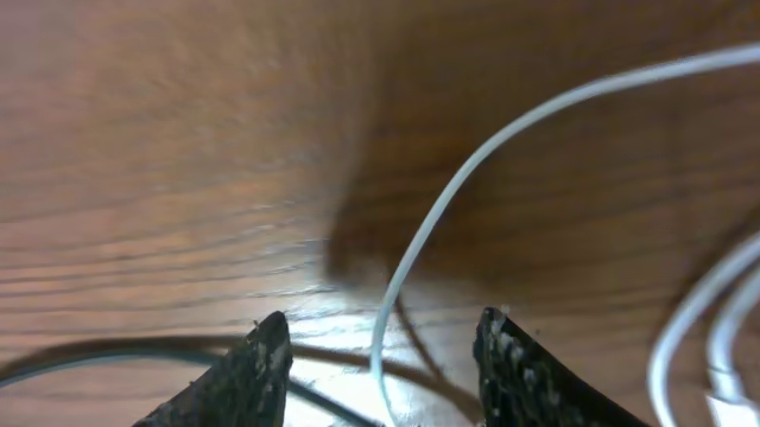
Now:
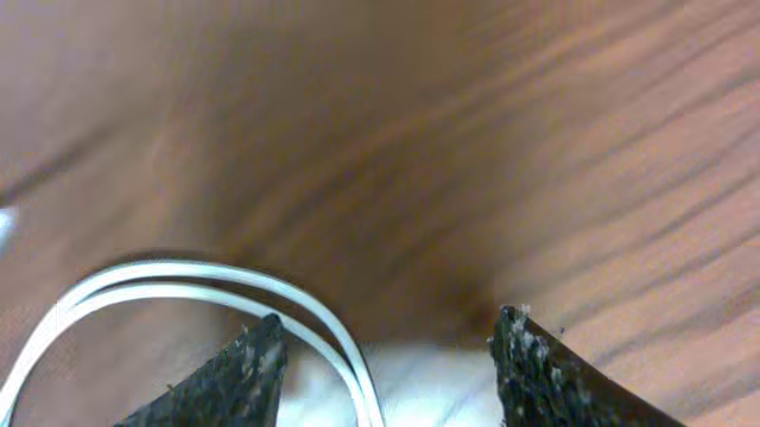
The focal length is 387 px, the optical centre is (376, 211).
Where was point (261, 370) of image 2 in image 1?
on the gripper
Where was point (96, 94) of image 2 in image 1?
out of view
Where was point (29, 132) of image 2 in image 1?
out of view
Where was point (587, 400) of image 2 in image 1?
on the gripper
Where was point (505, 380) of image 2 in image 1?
on the gripper
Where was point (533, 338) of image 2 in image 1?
on the gripper
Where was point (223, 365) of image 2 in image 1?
on the gripper
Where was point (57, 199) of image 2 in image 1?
out of view
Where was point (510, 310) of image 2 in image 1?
on the gripper
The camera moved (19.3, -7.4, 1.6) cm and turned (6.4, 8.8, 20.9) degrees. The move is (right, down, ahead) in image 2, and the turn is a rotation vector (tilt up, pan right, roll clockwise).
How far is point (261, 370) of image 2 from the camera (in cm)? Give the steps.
Match in image 1: it moves with the camera, so can't triangulate
Depth ≈ 8.2 cm
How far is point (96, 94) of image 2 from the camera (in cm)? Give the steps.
Match in image 1: out of view, so can't triangulate
Depth ≈ 9.6 cm
